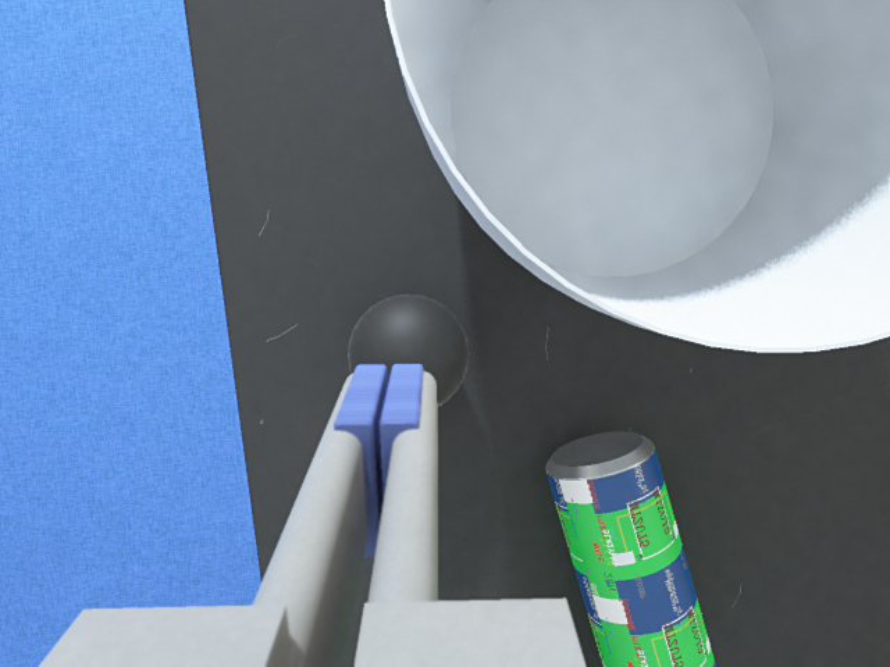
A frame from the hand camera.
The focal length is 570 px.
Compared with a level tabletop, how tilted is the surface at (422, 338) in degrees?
about 23 deg
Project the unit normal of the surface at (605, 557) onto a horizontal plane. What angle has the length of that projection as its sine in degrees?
about 34 deg
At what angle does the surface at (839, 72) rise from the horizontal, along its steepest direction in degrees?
about 76 deg
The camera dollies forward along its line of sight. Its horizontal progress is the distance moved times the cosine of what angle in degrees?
about 86 deg
